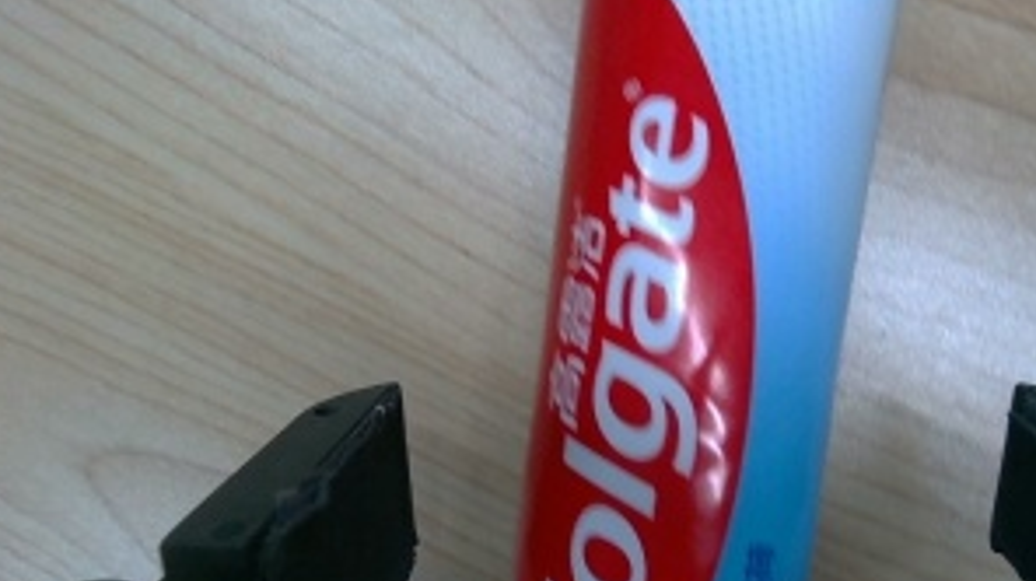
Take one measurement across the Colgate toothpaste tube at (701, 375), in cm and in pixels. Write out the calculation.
Physical span ~ 3.5 cm
Endpoints: (549, 356), (830, 392)
Span in the image = sqrt((830 - 549)**2 + (392 - 356)**2) = 283 px
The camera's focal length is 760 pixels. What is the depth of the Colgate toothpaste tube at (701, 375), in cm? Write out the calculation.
Distance from the camera = focal length * physical span / span in the image = 760 * 3.5 / 283 = 9.4 cm
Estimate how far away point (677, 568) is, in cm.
8.5
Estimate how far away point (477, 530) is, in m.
0.122
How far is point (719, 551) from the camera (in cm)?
8.5
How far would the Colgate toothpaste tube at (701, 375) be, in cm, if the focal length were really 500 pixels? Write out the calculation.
Distance from the camera = focal length * physical span / span in the image = 500 * 3.5 / 283 = 6.2 cm
